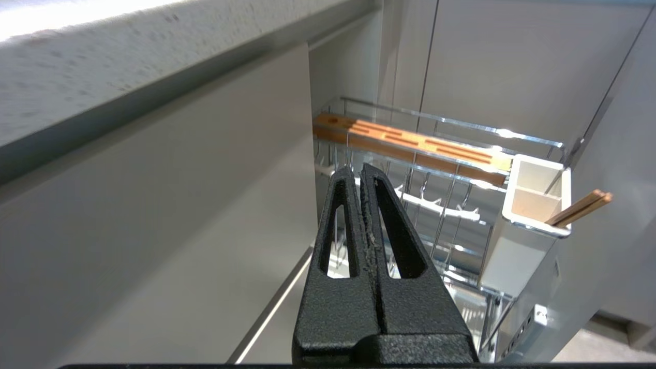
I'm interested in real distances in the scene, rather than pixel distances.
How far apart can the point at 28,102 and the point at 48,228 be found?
9.0 centimetres

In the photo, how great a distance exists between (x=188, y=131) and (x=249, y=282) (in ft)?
0.77

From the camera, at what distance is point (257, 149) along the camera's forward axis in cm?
36.9

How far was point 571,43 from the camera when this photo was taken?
556 mm

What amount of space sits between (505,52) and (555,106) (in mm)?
142

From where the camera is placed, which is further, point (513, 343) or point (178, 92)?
point (513, 343)

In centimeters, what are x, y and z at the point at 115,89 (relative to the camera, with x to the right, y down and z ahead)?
(-11.7, -5.2, 18.3)

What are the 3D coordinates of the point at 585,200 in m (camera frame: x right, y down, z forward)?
(0.291, 0.018, 0.374)

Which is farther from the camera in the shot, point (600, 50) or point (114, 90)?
point (600, 50)

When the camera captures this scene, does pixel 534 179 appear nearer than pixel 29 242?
No

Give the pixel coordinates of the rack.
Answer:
[441,215]

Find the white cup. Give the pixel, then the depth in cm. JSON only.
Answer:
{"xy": [534, 205], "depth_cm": 48.5}

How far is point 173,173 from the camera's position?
27.5 centimetres

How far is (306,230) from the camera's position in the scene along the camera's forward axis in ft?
1.80

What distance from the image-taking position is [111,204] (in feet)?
0.77

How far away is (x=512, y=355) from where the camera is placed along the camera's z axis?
60.2 centimetres

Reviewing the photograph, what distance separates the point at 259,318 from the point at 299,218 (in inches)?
6.38

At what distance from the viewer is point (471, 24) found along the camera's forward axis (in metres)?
0.60

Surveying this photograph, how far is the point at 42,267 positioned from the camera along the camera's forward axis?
20.5cm
